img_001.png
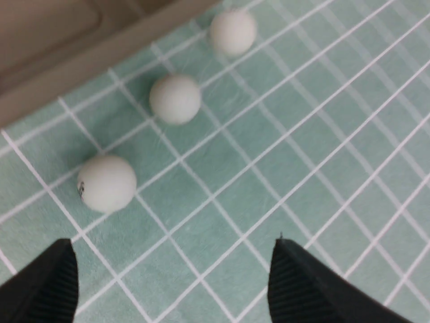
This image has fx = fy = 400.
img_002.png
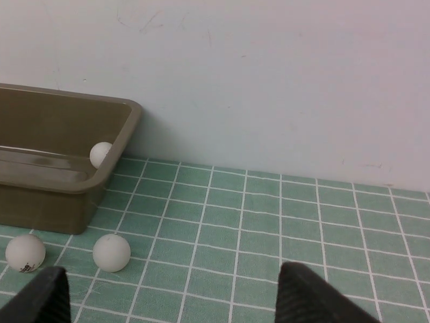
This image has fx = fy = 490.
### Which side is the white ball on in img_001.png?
left

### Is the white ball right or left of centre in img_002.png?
left

